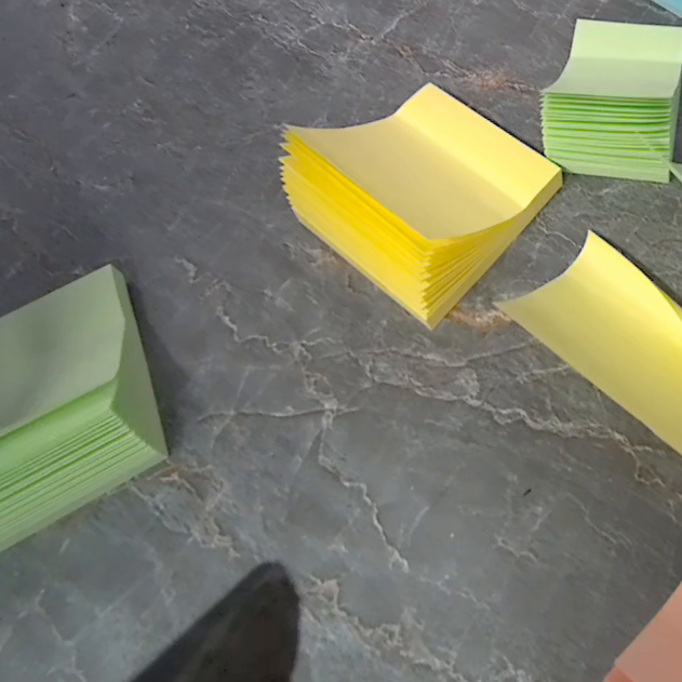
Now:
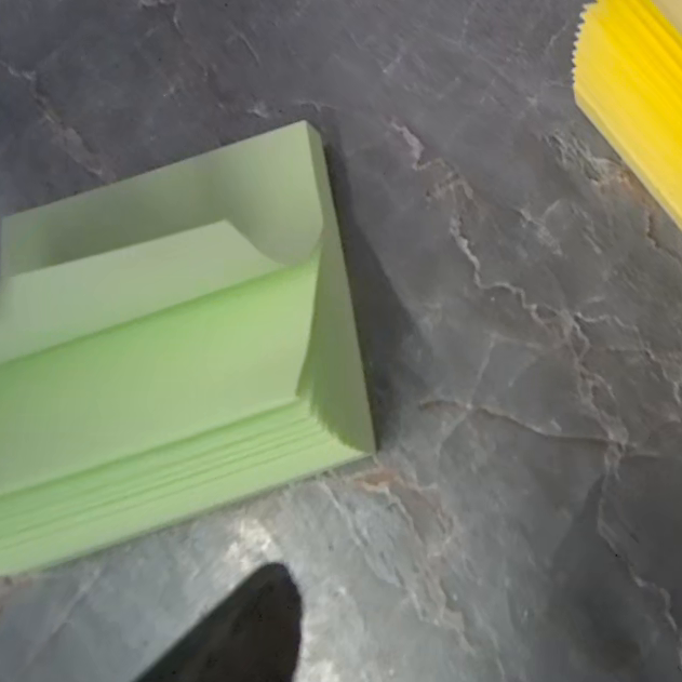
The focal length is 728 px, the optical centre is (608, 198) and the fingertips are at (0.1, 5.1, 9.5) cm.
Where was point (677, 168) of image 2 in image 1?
[355, 242]
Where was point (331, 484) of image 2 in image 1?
[137, 485]
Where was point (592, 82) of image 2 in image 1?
[302, 204]
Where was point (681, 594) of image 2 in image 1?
[373, 483]
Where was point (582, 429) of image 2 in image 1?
[307, 407]
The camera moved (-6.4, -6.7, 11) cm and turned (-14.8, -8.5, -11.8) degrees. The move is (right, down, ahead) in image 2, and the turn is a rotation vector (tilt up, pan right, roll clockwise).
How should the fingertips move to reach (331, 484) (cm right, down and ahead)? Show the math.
Match in image 1: (137, 485)
Lens distortion: small
With the camera's turn undone = (137, 485) rotated by (14.8, 8.5, 11.8) degrees = (271, 193)
Shift in y = 193 - 484 = -291 px
Pixels from centre = 193 - 198 = -5 px
Depth = (focal length · move down - pixels from centre · move ahead) / shift = (728 · (-6.7) - (-5) · 11) / (-291) = (-4877.6 - (-55)) / (-291) = -4822.6 / (-291) = 16.6 cm
Right of the camera ≈ -6.4 cm
Down from the camera ≈ 6.1 cm
Offset = (right, down, depth) - fingertips = (-6.4, 6.1, 16.6) - (0.1, 5.1, 9.5) = (-6.5, 1.0, 7.1) cm
Would closing now pinch that exact spot? no
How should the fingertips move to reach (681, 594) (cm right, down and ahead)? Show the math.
Match in image 1: (373, 483)
Lens distortion: small
With the camera's turn undone = (373, 483) rotated by (14.8, 8.5, 11.8) degrees = (467, 239)
Shift in y = 239 - 594 = -355 px
Pixels from centre = 239 - 198 = 41 px
Depth = (focal length · move down - pixels from centre · move ahead) / shift = (728 · (-6.7) - 41 · 11) / (-355) = (-4877.6 - 451) / (-355) = -5328.6 / (-355) = 15.0 cm
Right of the camera ≈ 1.5 cm
Down from the camera ≈ 7.6 cm
Offset = (right, down, depth) - fingertips = (1.5, 7.6, 15.0) - (0.1, 5.1, 9.5) = (1.4, 2.5, 5.5) cm
Would closing now pinch that exact spot? no
